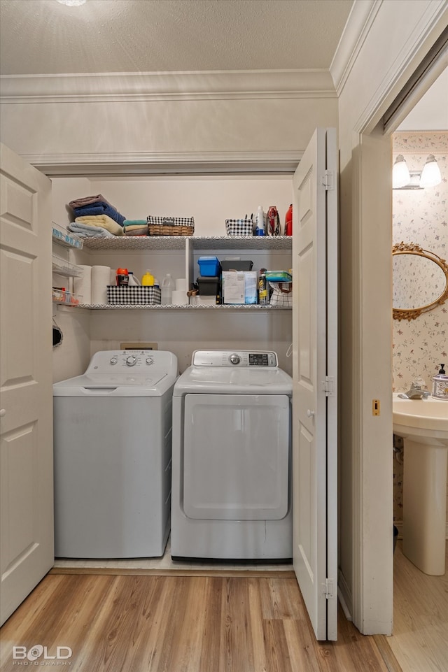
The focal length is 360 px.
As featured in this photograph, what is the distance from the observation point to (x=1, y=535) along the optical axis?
1.49 meters

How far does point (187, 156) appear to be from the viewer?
5.90 feet

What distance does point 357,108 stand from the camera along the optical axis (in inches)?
58.7

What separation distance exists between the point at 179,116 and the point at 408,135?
1383 mm

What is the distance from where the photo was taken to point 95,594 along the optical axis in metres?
1.71

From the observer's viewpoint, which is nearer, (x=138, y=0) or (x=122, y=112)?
(x=138, y=0)

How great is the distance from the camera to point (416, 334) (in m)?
2.17

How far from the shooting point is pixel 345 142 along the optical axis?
5.45 ft

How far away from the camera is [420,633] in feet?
4.84

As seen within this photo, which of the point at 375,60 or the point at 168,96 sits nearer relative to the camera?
the point at 375,60

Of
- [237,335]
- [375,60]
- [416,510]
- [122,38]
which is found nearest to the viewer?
[375,60]

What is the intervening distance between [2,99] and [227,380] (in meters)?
1.86

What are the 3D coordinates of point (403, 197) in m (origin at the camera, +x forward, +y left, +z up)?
(2.16, -1.08, 0.83)

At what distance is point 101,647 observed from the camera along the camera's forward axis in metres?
1.41

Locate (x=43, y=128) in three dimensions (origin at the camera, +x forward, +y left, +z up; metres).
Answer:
(1.83, 0.92, 1.06)

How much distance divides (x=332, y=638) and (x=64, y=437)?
1527 millimetres

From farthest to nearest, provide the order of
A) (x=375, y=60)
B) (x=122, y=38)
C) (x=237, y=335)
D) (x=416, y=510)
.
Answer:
(x=237, y=335)
(x=416, y=510)
(x=122, y=38)
(x=375, y=60)

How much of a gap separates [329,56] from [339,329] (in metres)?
1.26

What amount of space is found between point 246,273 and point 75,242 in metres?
1.14

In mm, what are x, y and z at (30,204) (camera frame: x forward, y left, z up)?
(1706, 917, 624)

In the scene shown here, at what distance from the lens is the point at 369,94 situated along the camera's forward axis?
1.35 m

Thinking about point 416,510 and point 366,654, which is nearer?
point 366,654

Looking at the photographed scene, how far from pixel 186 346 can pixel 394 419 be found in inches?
60.1
